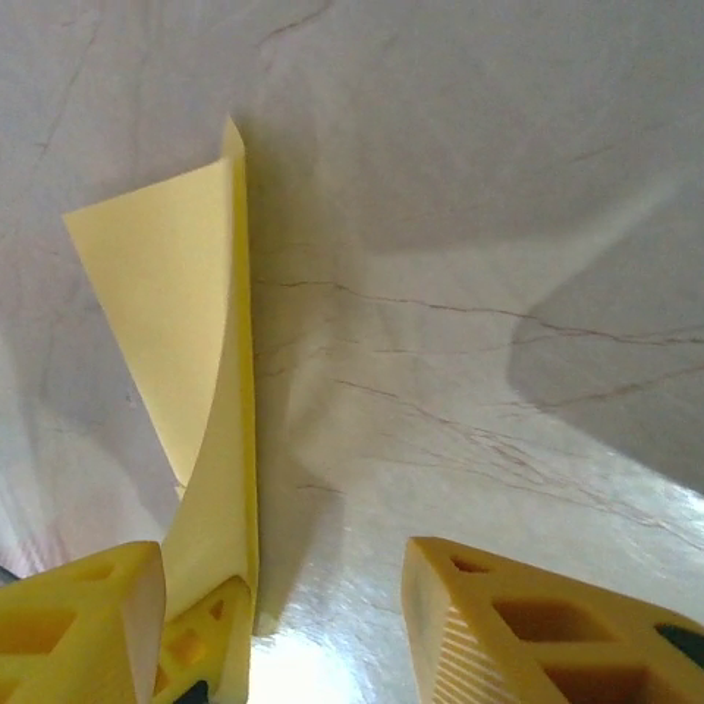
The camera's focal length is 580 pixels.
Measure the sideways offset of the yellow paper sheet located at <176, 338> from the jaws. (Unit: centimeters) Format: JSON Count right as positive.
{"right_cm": -3.1}

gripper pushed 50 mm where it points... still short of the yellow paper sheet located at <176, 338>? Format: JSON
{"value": true}

